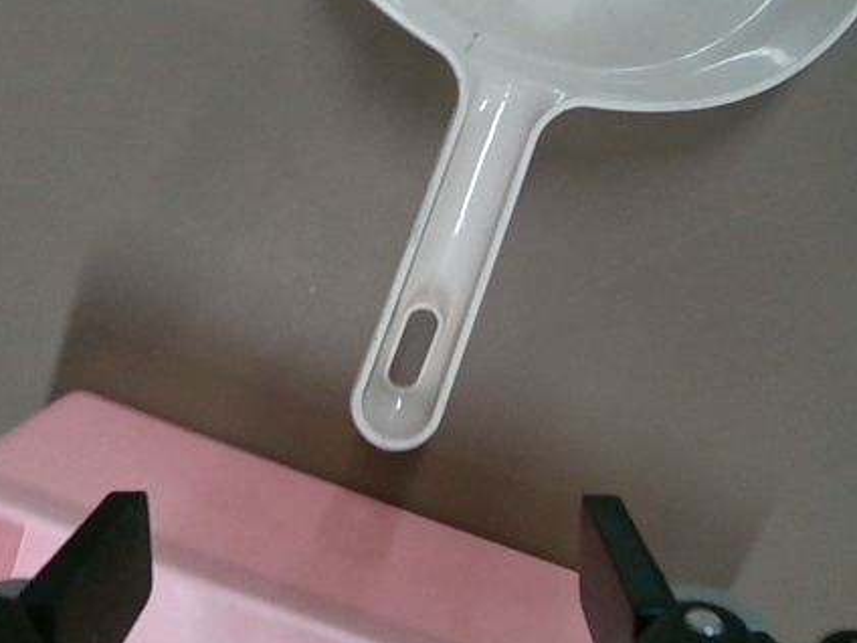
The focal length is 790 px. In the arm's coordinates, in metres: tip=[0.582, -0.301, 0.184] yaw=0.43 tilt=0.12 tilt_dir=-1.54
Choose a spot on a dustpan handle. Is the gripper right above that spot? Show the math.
Dustpan handle: at (421, 373)
Going straight down, the gripper lands at: (396, 372)
Error right in the image ≈ 0.008 m
Error up in the image ≈ -0.002 m
Image right, in the arm's axes = (cos(yaw), sin(yaw)) = (cos(0.43), sin(0.43)) = (0.909, 0.417)
Image up, in the arm's axes = (-sin(yaw), cos(yaw)) = (-0.417, 0.909)
Move = error right × image right + error up × image up = 0.008 × (0.909, 0.417) + (-0.002) × (-0.417, 0.909) = (0.008, 0.002) m
Target = tip + move = (0.582, -0.301) + (0.008, 0.002) = (0.590, -0.299) m
Length of the move = √(0.008² + 0.002²) = 0.008 m
Lined up (within 0.02 m)? 0.008 < 0.02, so yes
